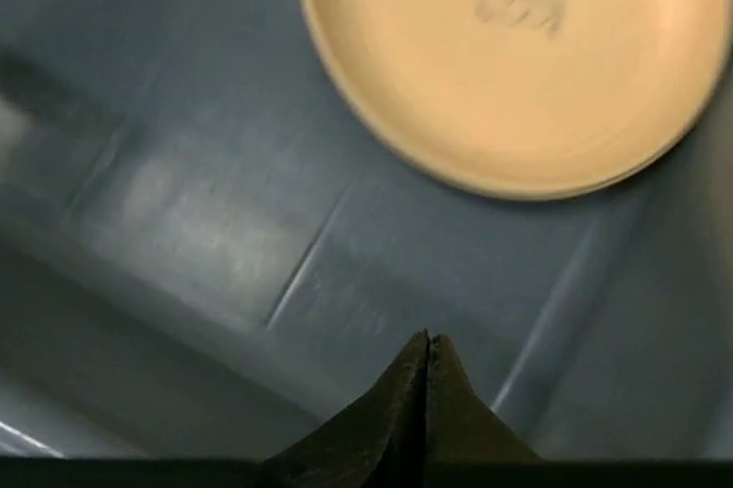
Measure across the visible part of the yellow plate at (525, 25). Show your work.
Real size ≈ 19.6 cm
Opposite edges: (312, 32), (732, 32)
Size in pixels = 732 − 312 = 420 px
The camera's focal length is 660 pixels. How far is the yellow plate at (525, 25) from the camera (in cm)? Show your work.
Depth = focal length × real size / size in pixels = 660 × 19.6 / 420 = 30.8 cm
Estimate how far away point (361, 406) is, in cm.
9.9
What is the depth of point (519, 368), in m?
0.311
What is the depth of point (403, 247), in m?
0.311
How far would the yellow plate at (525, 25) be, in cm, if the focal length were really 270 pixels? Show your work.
Depth = focal length × real size / size in pixels = 270 × 19.6 / 420 = 12.6 cm
